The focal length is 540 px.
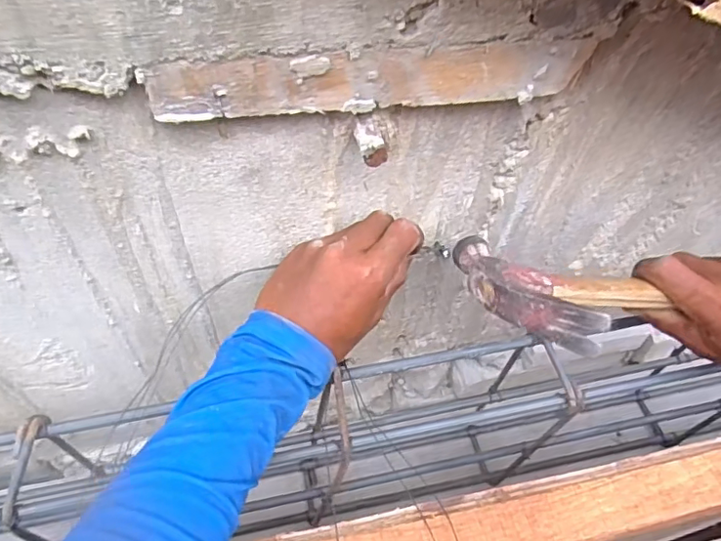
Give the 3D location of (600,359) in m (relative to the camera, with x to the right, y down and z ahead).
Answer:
(0.312, 0.116, 0.706)

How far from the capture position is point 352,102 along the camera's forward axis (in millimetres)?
297

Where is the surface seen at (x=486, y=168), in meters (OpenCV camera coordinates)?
(0.089, -0.073, 0.387)

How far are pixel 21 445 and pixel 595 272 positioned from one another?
19.53 inches

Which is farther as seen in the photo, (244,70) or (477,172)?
(477,172)

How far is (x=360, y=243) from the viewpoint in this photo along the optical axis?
0.346 meters

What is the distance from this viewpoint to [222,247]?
1.221ft

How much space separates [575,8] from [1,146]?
297 mm

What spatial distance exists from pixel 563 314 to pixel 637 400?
405 mm

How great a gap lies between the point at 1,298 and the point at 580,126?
1.306 ft

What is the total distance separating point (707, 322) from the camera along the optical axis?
36.2 centimetres

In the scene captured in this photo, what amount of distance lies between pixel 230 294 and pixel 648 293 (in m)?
0.301

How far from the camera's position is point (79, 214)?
0.315 meters

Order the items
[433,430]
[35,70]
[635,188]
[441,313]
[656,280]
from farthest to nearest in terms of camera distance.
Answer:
[433,430], [441,313], [635,188], [656,280], [35,70]

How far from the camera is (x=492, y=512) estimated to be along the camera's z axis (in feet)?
1.060

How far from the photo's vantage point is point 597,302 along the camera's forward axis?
365 millimetres

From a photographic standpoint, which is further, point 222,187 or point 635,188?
point 635,188

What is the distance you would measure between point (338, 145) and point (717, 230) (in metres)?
0.403

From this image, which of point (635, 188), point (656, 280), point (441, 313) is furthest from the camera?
point (441, 313)

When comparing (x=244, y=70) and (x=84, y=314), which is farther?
(x=84, y=314)

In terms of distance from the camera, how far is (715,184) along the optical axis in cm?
45.5

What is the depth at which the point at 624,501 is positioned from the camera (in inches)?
13.05

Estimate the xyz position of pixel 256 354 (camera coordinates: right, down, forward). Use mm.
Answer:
(-64, 52, 335)
